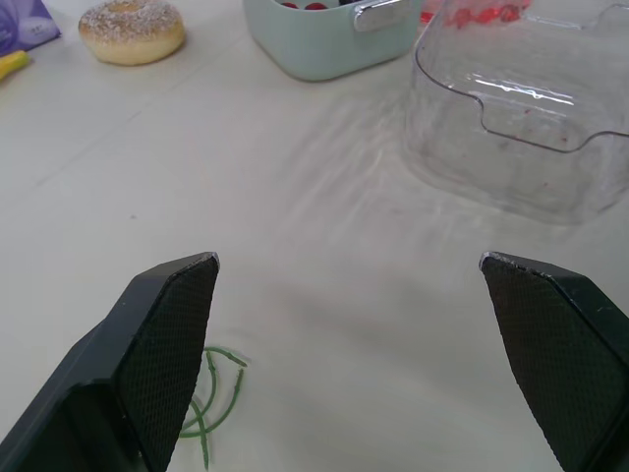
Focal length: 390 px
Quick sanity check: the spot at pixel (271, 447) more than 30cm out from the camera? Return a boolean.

false

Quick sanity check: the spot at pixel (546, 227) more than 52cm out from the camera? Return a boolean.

false

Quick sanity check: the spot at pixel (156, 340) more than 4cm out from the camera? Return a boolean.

true

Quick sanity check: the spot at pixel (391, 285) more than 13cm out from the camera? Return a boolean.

true

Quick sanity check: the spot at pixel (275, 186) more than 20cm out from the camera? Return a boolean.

true

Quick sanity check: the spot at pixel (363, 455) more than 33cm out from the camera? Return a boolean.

false

